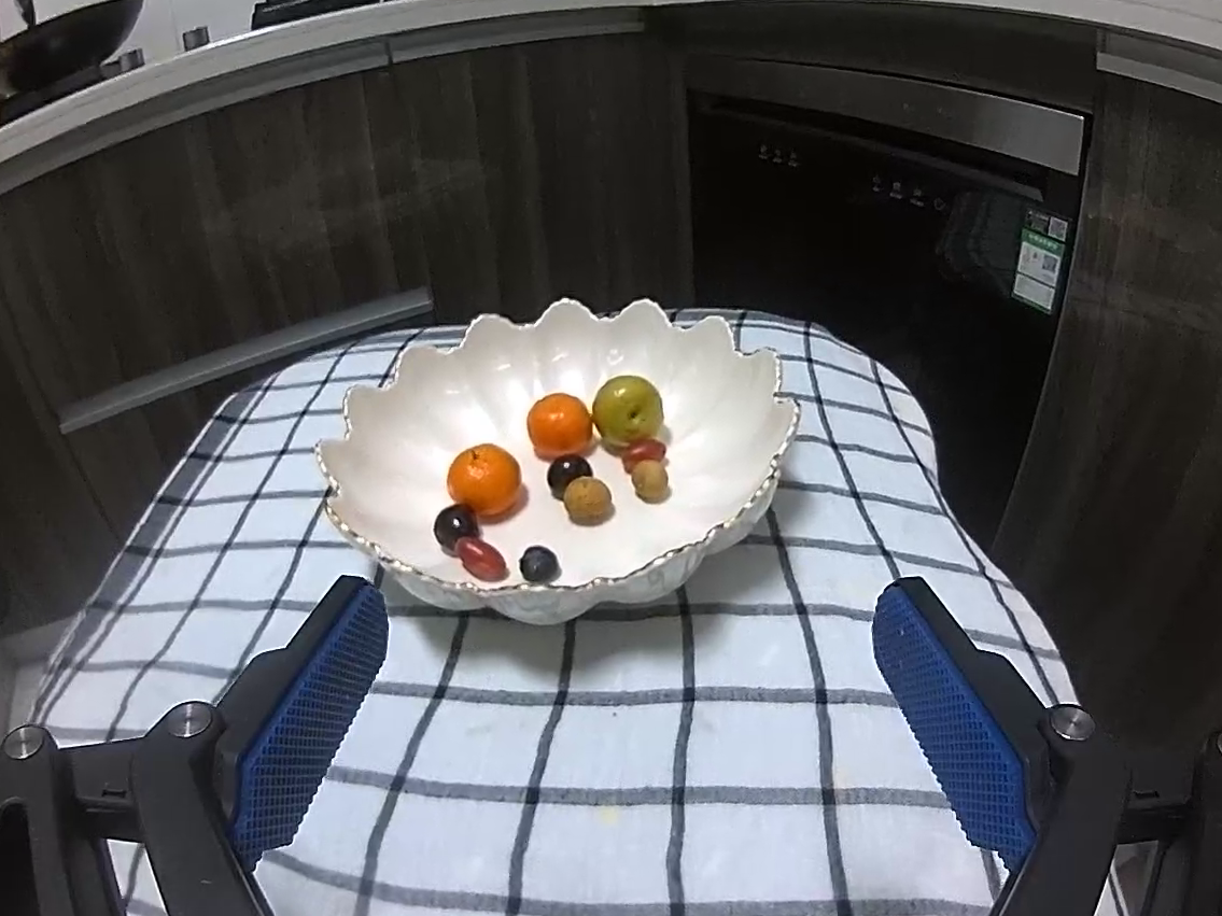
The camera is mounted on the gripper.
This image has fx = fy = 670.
Would the dishwasher have to move rightward in the picture to reach its centre?
[a] yes [b] no
b

From the camera's view, which side of the dishwasher should you push, left or right, to slide it away from the green apple?
[a] left [b] right
a

Starting a slow downward pan at the top of the picture, which would a viewer see before the other: the dishwasher or the green apple?
[a] the green apple [b] the dishwasher
b

With a gradient filter shading the lower part of the frame, which of the dishwasher or the green apple receives heavier shading?
[a] the green apple [b] the dishwasher
a

